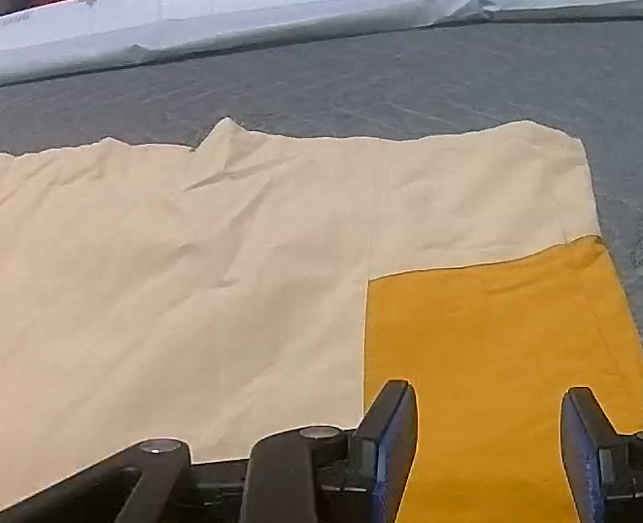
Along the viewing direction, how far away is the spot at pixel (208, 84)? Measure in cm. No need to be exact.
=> Depth: 72 centimetres.
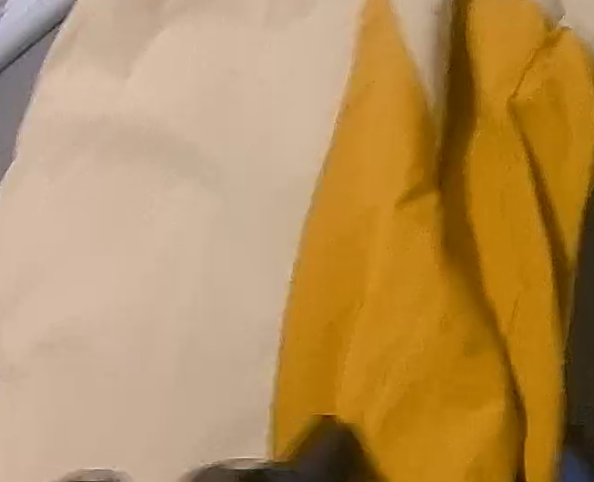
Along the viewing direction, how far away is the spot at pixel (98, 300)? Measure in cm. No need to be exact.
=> Depth: 23 centimetres.
